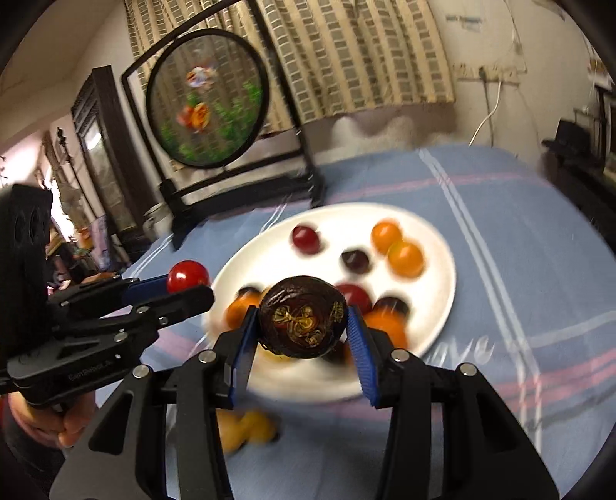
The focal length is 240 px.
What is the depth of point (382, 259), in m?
0.250
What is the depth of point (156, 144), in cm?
42.9
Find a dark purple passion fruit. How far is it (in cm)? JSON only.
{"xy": [302, 315], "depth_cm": 10.7}
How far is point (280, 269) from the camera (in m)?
0.296
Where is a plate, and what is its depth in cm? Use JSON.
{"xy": [439, 307], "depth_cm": 16.2}
